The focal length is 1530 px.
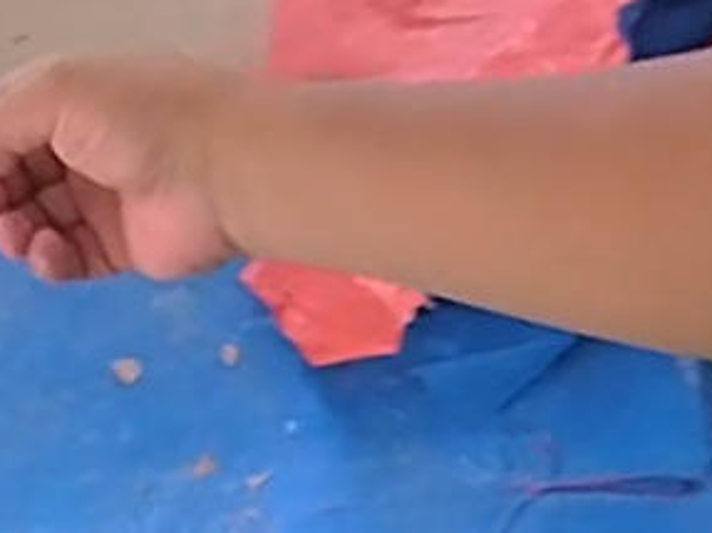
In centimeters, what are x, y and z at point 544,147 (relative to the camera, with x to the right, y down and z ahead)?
(5.7, -3.6, 46.9)

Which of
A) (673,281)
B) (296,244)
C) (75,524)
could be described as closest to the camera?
(673,281)

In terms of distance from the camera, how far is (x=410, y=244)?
0.497 metres

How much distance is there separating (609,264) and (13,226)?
8.48 inches

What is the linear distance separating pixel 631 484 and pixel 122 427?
0.505 m

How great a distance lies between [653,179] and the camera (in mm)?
459

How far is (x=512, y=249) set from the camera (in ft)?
1.586

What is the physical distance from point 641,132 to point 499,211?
0.050m

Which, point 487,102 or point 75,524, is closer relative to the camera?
point 487,102

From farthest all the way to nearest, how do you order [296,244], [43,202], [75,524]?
[75,524] → [43,202] → [296,244]

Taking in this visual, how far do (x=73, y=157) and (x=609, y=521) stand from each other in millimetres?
1050

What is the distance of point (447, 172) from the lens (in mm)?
482

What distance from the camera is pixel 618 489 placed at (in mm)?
1497

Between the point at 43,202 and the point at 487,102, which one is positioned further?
the point at 43,202

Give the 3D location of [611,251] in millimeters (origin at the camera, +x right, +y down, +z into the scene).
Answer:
(78, -5, 471)

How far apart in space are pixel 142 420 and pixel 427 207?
108.9cm

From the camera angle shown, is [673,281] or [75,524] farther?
[75,524]

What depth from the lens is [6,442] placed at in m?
1.536

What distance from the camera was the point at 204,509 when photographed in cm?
149.0

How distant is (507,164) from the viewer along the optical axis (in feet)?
1.555

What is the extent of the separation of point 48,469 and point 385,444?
1.107 feet

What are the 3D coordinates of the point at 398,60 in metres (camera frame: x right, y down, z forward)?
(0.048, -0.238, 1.773)

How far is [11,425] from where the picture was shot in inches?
60.72
